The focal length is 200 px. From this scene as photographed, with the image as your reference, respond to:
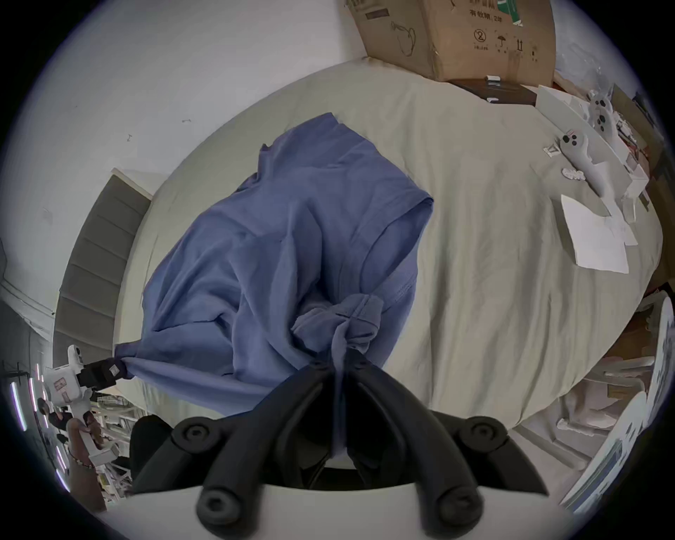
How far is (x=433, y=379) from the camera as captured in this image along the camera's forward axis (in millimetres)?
136

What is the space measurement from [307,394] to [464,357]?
13.5 cm

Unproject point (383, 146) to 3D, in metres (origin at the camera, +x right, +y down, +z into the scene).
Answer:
(0.066, -0.180, 0.248)

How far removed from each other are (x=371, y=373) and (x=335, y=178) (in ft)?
0.772

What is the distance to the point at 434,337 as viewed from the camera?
148 mm

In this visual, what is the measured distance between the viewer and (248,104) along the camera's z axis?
68.1 cm

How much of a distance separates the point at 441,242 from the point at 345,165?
16.8cm

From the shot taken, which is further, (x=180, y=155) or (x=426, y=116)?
(x=180, y=155)

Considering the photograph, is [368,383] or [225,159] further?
[225,159]

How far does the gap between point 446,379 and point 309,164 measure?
1.037 ft

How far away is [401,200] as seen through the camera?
19.8cm

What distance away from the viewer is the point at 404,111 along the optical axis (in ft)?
0.881

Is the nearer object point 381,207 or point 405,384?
point 405,384

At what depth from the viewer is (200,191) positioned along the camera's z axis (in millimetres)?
422

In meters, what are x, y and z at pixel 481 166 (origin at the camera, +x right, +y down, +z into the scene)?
(0.181, -0.131, 0.185)

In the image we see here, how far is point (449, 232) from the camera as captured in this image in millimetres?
174

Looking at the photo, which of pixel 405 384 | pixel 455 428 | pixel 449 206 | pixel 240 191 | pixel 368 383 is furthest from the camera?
pixel 240 191

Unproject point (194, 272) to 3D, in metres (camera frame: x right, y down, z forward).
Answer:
(-0.235, 0.004, 0.276)

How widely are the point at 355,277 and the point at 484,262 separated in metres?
0.125

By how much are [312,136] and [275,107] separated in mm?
397

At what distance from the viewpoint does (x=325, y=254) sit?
8.38 inches

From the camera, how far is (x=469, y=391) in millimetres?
120

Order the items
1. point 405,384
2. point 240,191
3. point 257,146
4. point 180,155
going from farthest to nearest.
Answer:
1. point 180,155
2. point 257,146
3. point 240,191
4. point 405,384
